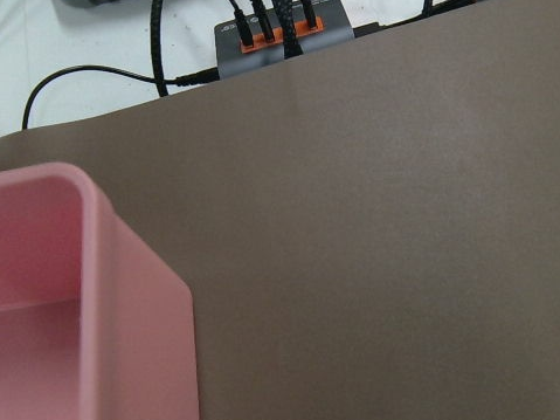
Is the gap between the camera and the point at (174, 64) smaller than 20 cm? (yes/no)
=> No
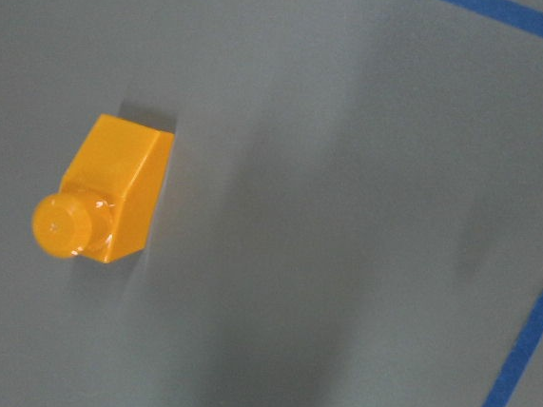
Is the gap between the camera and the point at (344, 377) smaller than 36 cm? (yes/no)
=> Yes
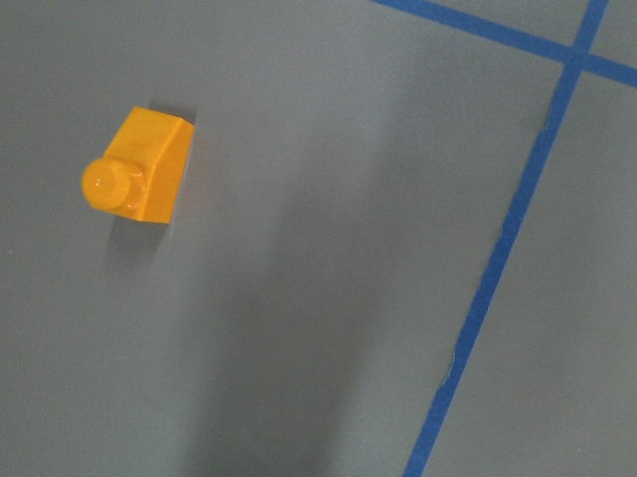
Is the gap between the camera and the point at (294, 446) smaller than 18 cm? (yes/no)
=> No
